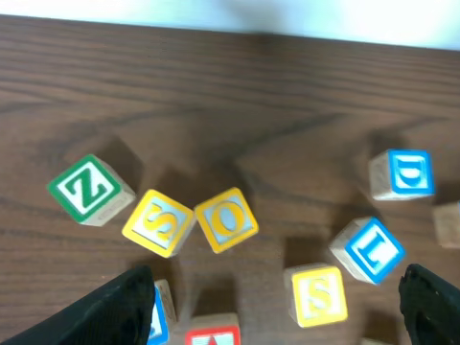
Input: Is the pale yellow-faced cube seen at (x=312, y=281) too wide relative to a 20 mm gripper opening? Reply YES or NO.
Output: YES.
Input: Consider the yellow cube seen at (x=161, y=221). Is the pale yellow-faced cube seen at (x=312, y=281) to its right or its left in the image?
Output: Right.
Input: Is the measured width of the yellow cube seen at (x=161, y=221) below 20 mm? Reply YES or NO.
Output: NO.
Input: Image-space vertical direction needed to move the pale yellow-faced cube seen at (x=312, y=281) onto the yellow cube seen at (x=161, y=221): up or down?
Output: Up.
